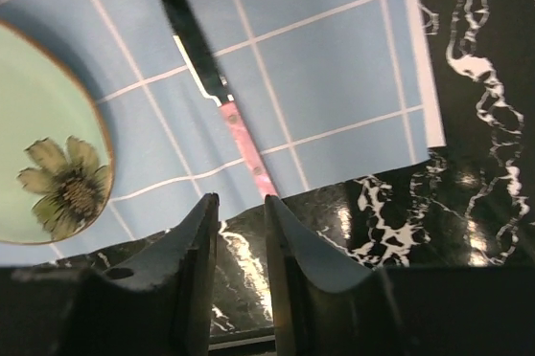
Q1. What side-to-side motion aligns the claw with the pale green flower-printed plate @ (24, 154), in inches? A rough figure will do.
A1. The lateral offset of the pale green flower-printed plate @ (24, 154) from the gripper fingertips is 7 inches to the left.

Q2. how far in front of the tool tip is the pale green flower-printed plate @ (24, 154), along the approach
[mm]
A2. For the fingertips to be even with the pale green flower-printed plate @ (24, 154), the arm must advance 107 millimetres.

